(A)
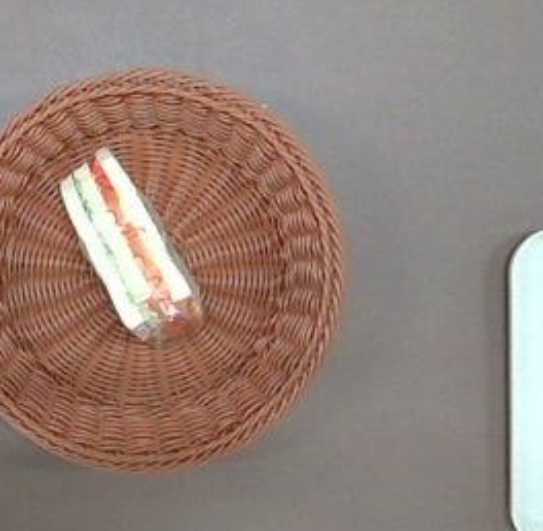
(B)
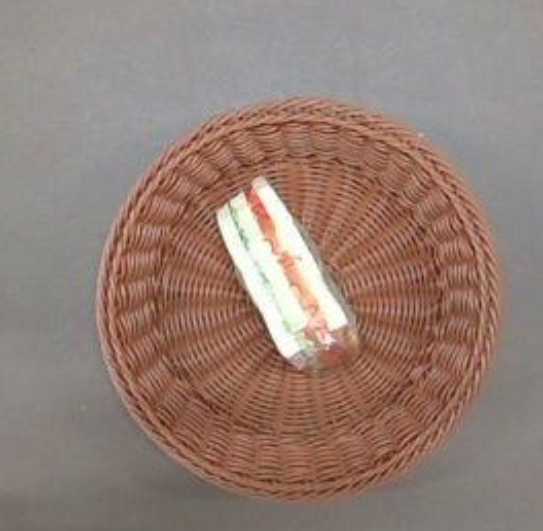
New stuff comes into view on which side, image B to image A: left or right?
right

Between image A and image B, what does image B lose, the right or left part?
right

